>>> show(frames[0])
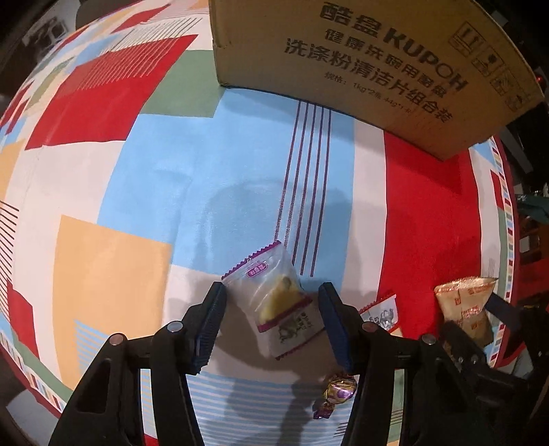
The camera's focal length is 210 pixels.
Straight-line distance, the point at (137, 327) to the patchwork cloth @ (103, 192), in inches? 4.1 inches
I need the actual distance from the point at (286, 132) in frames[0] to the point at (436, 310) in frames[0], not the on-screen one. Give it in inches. 7.7 inches
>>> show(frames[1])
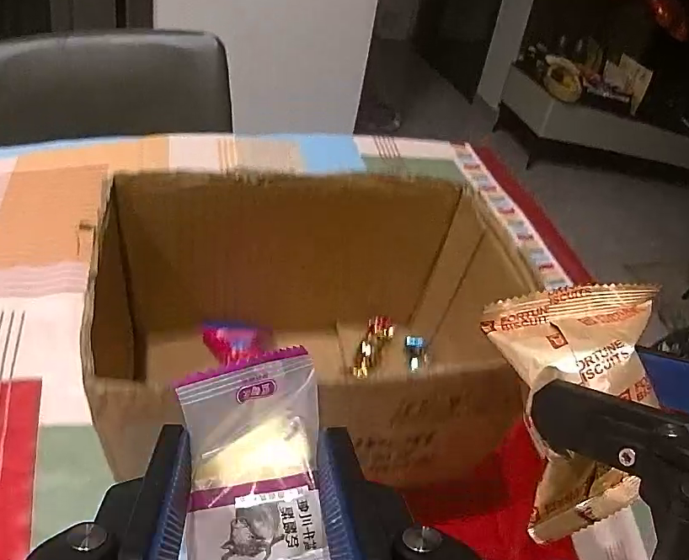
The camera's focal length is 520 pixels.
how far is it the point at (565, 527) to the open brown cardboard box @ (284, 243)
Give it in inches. 9.7 inches
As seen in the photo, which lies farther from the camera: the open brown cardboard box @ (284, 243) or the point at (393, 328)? the point at (393, 328)
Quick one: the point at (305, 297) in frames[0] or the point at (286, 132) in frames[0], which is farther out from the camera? the point at (286, 132) in frames[0]
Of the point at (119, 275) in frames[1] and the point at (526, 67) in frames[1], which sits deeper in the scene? the point at (526, 67) in frames[1]
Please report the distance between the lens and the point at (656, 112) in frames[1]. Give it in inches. 96.7 inches
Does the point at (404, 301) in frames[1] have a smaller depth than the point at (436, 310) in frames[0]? no
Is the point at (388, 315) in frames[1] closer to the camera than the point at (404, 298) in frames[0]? no
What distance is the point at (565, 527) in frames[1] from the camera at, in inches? 5.8 inches
